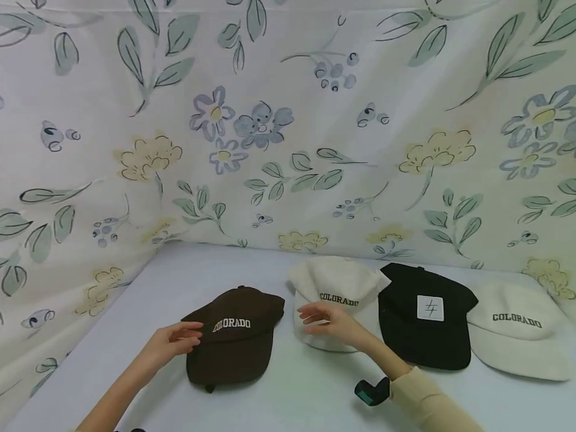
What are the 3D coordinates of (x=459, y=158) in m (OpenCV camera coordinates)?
(0.336, -0.125, 0.554)

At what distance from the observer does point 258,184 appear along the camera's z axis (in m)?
0.664

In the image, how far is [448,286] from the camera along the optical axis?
58.6 centimetres

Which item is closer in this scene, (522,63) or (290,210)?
(522,63)

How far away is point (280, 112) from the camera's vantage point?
53.3 centimetres

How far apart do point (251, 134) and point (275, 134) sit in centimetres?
5.0

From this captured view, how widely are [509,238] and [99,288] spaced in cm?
92.6

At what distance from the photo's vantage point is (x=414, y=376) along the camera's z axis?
401mm

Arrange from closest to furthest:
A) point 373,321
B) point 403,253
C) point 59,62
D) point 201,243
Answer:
point 59,62, point 373,321, point 403,253, point 201,243

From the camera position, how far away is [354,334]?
45.2 centimetres

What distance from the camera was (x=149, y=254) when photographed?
0.754m

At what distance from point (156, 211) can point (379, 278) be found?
0.528 m

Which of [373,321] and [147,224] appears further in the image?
[147,224]

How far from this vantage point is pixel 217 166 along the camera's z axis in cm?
60.1

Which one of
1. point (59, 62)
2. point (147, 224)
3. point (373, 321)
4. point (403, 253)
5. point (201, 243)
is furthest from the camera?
point (201, 243)

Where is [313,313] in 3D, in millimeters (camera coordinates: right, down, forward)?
(47, 200, 521)

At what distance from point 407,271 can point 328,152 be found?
0.338 m

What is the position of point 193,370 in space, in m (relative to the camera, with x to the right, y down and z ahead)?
(-0.171, 0.310, 0.505)

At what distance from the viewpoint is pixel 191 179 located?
2.173 ft

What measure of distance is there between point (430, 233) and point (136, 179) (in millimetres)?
679

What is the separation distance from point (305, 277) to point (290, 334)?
0.135 meters

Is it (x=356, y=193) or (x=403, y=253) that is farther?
(x=403, y=253)

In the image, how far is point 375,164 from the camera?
1.904ft
